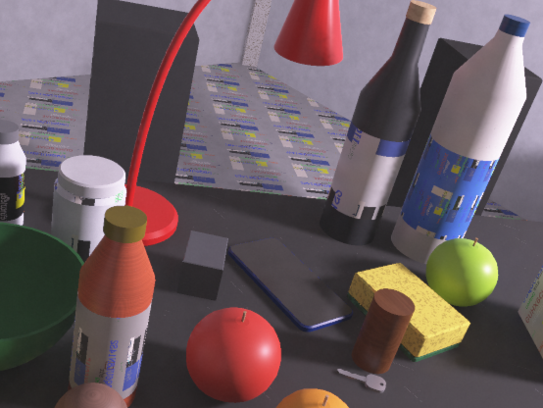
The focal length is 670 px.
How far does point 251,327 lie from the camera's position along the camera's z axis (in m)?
0.558

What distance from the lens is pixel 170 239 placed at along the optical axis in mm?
779

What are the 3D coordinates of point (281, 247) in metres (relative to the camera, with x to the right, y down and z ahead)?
(0.012, 0.053, 0.804)

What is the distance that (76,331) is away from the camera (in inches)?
19.99

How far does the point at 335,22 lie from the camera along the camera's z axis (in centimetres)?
82.8

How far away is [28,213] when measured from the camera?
2.493 feet

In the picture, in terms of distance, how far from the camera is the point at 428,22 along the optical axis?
751 mm

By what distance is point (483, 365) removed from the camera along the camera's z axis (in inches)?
27.93

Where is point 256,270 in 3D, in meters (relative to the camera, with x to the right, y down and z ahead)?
(-0.017, 0.075, 0.751)

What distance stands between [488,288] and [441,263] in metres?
0.060

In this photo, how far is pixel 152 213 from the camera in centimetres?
78.6

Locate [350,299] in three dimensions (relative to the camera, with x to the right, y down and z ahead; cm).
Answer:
(8.9, 10.8, 75.4)

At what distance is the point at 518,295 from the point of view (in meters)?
0.851

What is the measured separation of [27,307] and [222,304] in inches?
7.57
